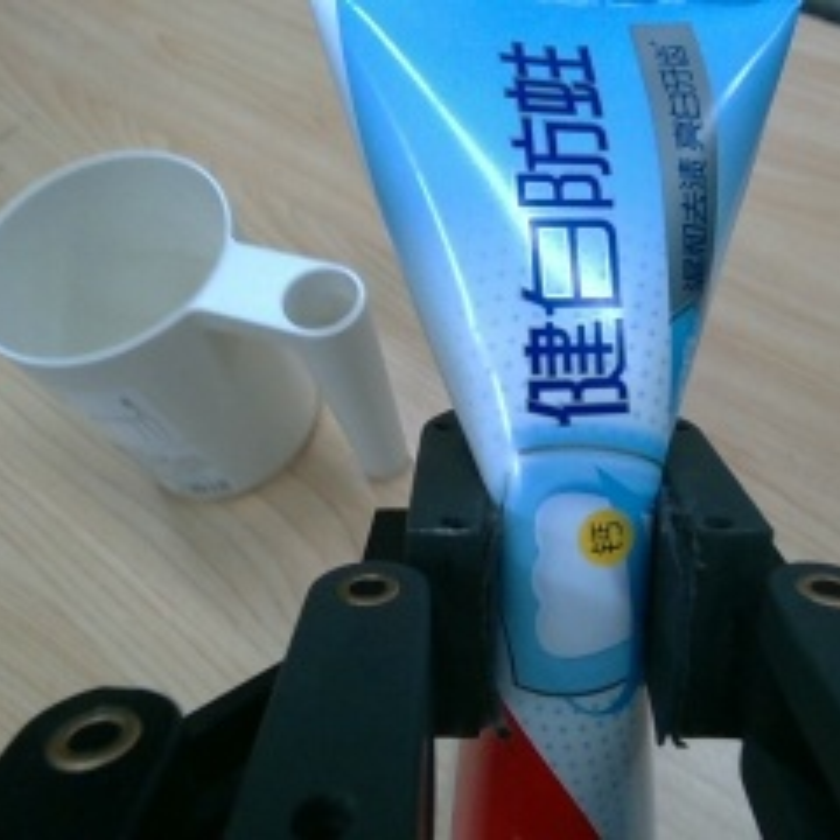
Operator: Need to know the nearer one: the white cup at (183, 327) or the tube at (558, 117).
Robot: The tube.
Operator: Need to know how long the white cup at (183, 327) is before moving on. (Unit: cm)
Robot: 14.3 centimeters.
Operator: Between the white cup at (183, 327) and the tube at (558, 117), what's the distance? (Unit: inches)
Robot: 5.5 inches.
